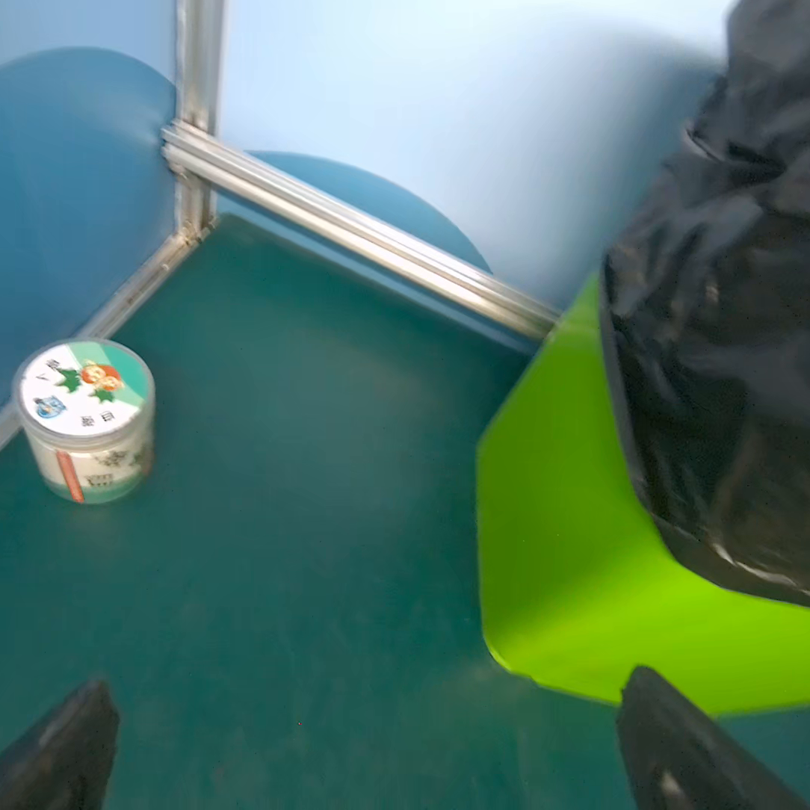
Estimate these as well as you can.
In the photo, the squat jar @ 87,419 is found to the left of the gripper.
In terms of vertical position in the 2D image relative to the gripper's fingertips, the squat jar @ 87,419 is further up.
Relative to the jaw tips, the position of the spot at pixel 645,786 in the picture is lower.
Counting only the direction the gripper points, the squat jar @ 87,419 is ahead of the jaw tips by 9 inches.
